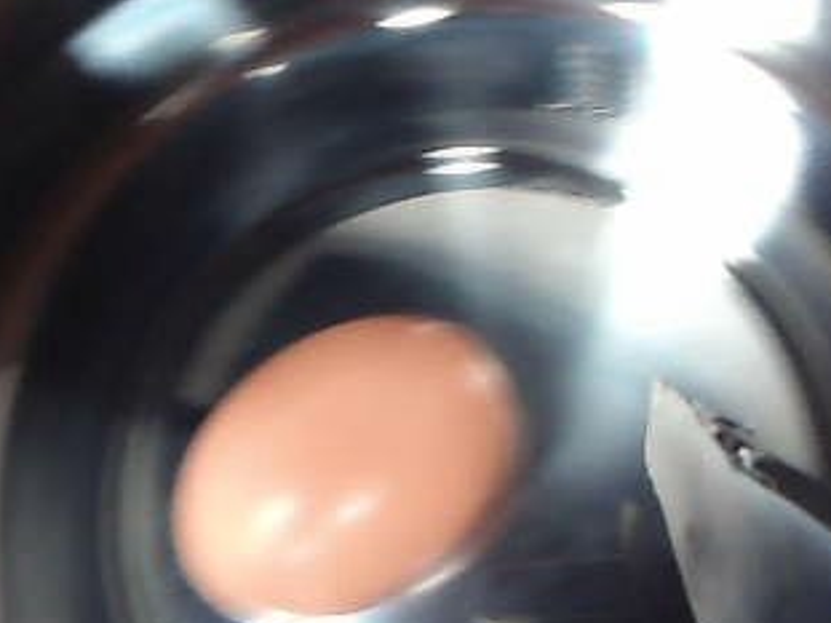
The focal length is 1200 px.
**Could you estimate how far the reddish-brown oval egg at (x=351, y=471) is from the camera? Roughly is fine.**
Maybe 0.19 m.

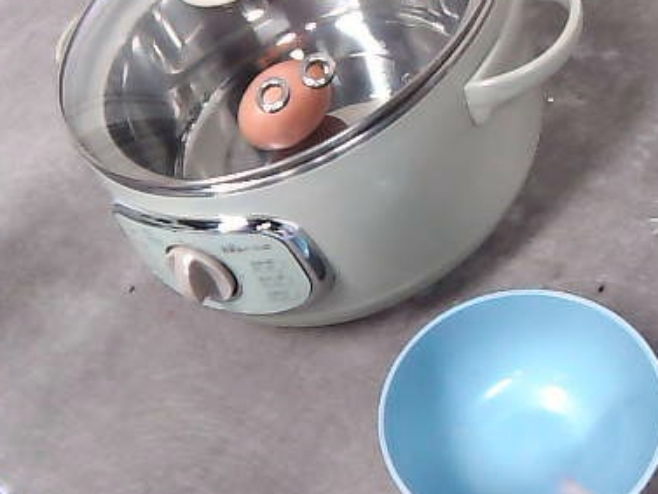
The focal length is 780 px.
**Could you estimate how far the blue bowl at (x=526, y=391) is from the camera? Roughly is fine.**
Maybe 0.38 m.

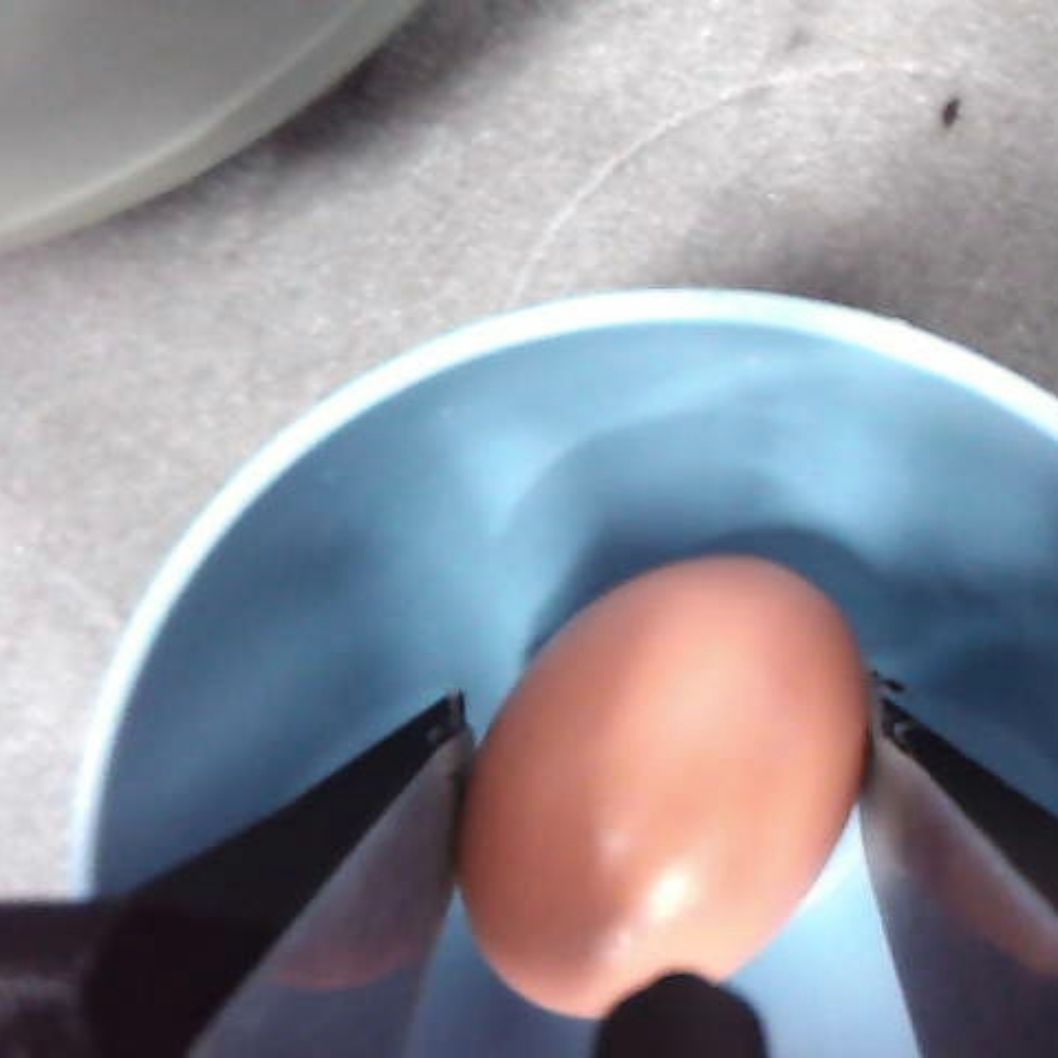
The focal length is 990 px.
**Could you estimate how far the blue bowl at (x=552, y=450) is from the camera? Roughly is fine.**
Maybe 0.11 m.

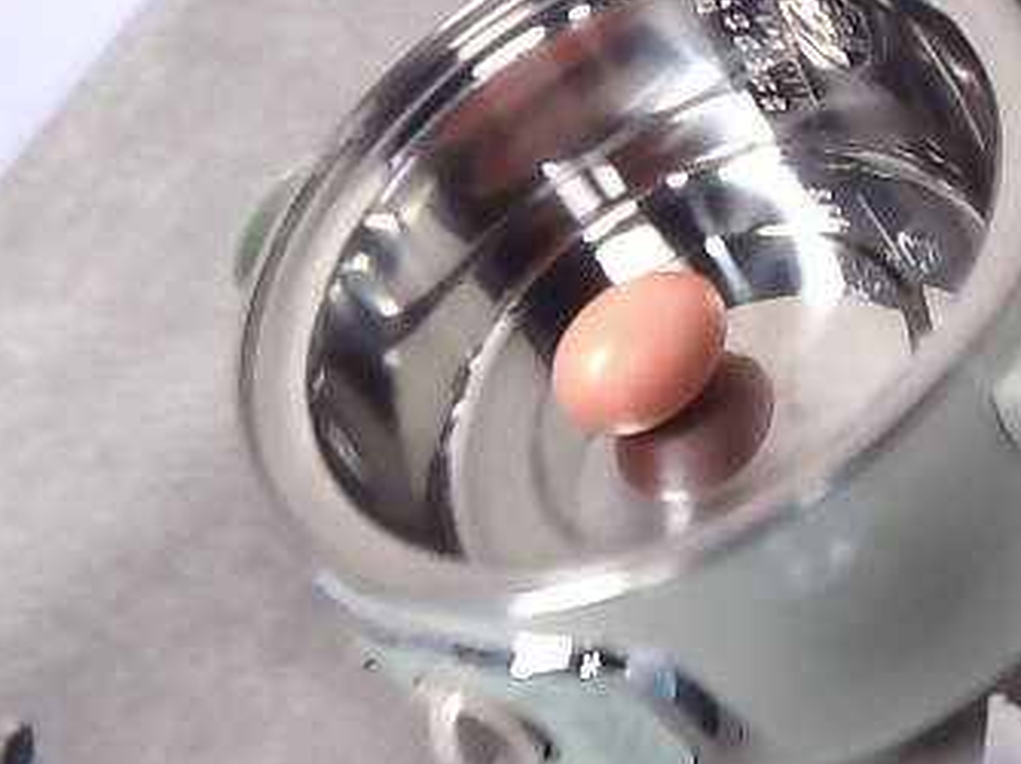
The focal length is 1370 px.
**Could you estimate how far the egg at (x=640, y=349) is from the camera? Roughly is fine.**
Maybe 0.40 m.

